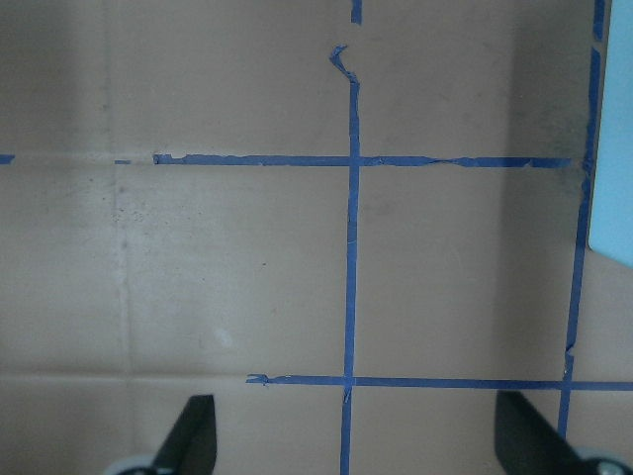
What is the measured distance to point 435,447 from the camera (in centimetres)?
51.5

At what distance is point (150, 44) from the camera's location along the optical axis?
0.46 metres

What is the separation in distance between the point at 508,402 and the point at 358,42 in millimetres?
400

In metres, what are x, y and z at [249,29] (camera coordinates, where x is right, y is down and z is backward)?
(-0.073, -0.204, -0.455)

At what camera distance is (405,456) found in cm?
51.7

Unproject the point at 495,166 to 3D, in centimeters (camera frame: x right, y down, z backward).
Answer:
(17.6, -6.9, -46.8)

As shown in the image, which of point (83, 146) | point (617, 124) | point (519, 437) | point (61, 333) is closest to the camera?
point (519, 437)

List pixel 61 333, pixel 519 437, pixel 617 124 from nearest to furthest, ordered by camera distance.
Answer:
1. pixel 519 437
2. pixel 617 124
3. pixel 61 333

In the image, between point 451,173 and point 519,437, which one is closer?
point 519,437

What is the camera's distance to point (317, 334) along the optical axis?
0.50m

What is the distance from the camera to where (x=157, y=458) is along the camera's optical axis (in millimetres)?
111

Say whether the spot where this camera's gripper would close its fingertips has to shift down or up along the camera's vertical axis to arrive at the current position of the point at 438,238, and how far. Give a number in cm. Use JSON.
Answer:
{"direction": "up", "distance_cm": 5.5}

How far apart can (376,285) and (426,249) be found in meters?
0.07

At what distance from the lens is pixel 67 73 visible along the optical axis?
0.47 m

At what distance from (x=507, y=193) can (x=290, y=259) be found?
0.24 meters

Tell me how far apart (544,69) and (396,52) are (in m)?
0.15

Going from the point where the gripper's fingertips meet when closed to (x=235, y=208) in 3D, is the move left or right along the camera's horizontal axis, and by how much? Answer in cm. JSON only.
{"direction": "left", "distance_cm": 10.2}

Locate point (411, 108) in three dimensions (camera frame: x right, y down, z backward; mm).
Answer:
(90, -127, -462)

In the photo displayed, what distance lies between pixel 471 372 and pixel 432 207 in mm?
188

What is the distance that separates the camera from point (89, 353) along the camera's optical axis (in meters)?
0.51

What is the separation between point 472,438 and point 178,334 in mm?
348

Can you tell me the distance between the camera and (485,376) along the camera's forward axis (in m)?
0.50

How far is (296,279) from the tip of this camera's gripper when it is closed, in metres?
0.33

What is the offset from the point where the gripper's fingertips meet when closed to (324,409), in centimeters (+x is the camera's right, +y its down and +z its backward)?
(-0.8, 13.6, -35.2)

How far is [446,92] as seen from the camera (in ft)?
1.50

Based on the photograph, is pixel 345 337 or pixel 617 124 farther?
pixel 345 337
